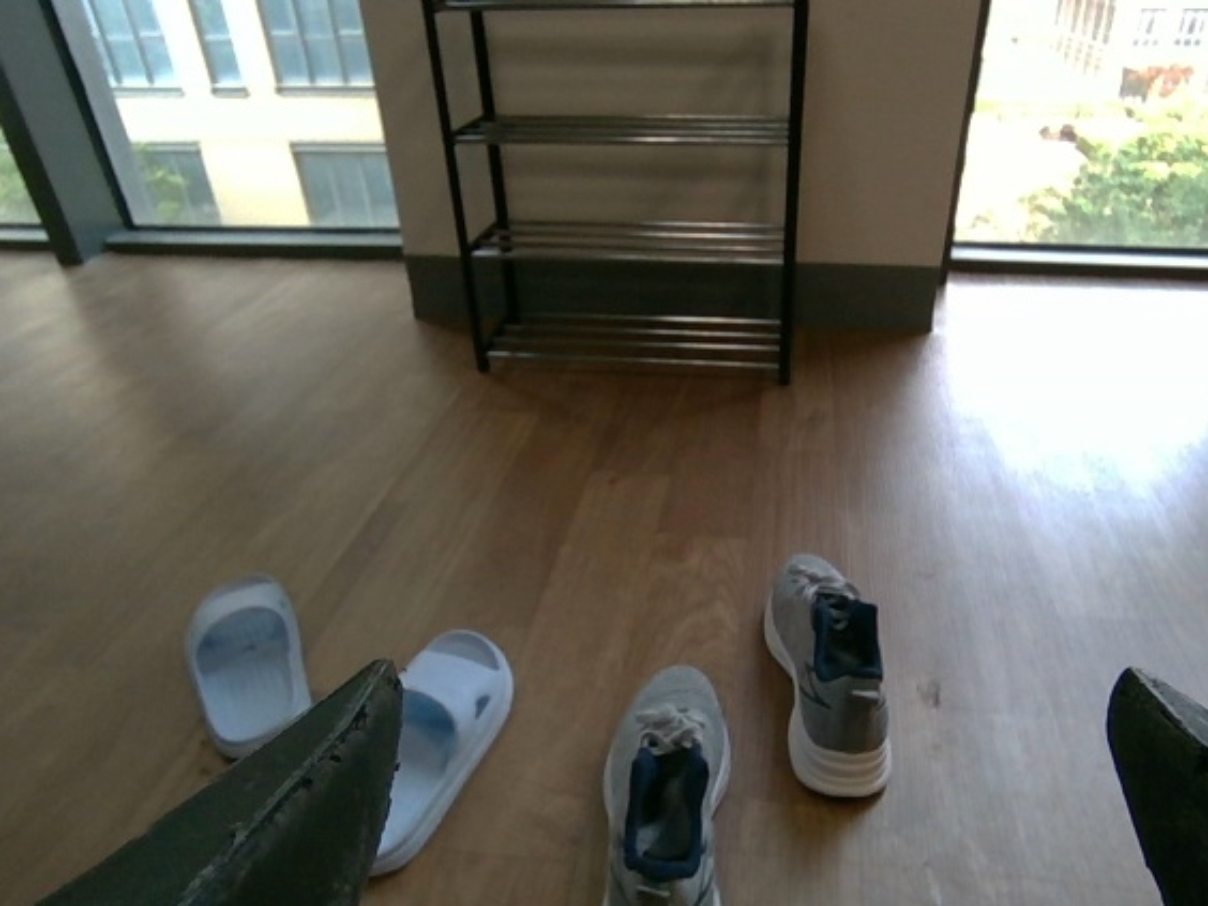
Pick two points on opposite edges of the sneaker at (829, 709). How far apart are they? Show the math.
Physical size ≈ 21.2 cm
Opposite edges: (814, 558), (838, 794)
Size in pixels = sqrt((838 - 814)^2 + (794 - 558)^2) = 237 px
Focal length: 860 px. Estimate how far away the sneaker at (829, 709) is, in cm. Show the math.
Distance from the camera = focal length * physical size / size in pixels = 860 * 21.2 / 237 = 76.9 cm
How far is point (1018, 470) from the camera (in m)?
1.130
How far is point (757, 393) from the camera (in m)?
1.350
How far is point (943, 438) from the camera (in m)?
1.210
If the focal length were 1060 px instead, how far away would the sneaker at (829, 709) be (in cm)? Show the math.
Distance from the camera = focal length * physical size / size in pixels = 1060 * 21.2 / 237 = 94.8 cm
